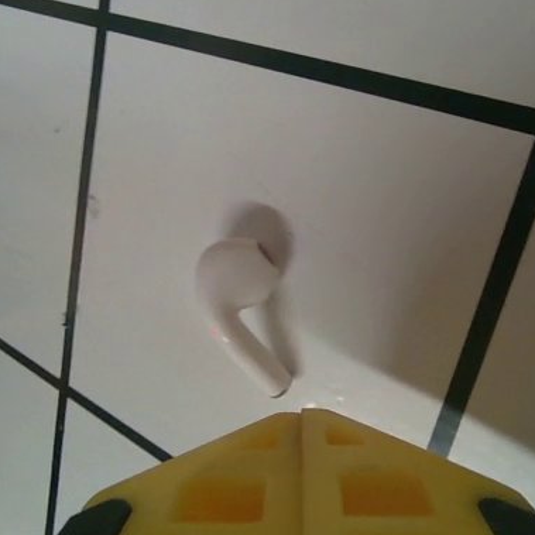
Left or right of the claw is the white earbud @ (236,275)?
Left, judging by the image.
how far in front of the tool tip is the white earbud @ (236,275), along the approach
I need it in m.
Around 0.026 m to go.
